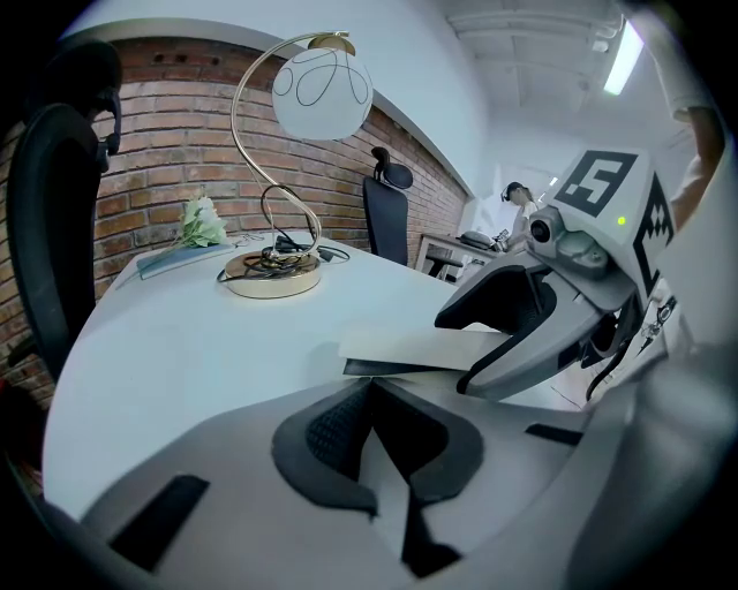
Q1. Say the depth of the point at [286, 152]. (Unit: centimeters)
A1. 51.3

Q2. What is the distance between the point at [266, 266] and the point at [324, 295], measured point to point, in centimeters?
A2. 9.1

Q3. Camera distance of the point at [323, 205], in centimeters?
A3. 74.3

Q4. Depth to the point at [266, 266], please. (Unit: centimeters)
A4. 21.7

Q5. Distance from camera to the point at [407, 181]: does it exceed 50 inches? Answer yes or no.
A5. no

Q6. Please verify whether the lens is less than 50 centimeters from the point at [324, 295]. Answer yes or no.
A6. yes

